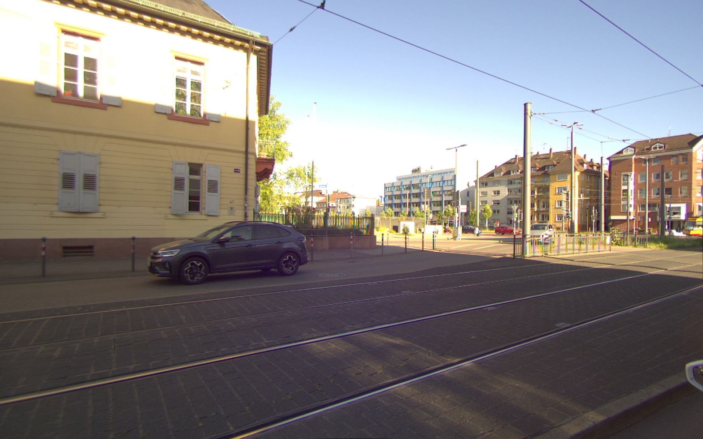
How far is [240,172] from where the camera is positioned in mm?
15658

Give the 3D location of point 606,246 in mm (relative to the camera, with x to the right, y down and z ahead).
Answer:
(13841, 1282, 19791)

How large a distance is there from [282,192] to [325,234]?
45710 mm

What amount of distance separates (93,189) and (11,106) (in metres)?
3.31

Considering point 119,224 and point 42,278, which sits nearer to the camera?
point 42,278

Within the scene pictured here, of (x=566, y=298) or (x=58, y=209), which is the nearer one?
(x=566, y=298)

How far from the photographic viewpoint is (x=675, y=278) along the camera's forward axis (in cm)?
934

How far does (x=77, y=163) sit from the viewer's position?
41.3ft

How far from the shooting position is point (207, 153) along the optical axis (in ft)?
49.1

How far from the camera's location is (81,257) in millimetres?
12498

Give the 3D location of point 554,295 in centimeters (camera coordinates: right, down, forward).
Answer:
(397, 138, 713)

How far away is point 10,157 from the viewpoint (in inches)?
465

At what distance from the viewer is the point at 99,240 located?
1304cm

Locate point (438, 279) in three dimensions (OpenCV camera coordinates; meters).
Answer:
(2.03, 1.34, 8.68)

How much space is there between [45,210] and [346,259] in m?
10.6

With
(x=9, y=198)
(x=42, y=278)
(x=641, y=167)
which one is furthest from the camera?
(x=641, y=167)

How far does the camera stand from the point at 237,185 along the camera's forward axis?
15.6m

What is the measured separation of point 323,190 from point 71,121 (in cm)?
1548

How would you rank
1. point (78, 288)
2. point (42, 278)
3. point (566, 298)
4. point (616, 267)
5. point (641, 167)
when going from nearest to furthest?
point (566, 298) → point (78, 288) → point (42, 278) → point (616, 267) → point (641, 167)

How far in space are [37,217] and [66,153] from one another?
90.4 inches

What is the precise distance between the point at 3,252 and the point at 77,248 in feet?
6.37

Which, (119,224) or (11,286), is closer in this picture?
(11,286)

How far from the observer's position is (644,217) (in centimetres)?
6869
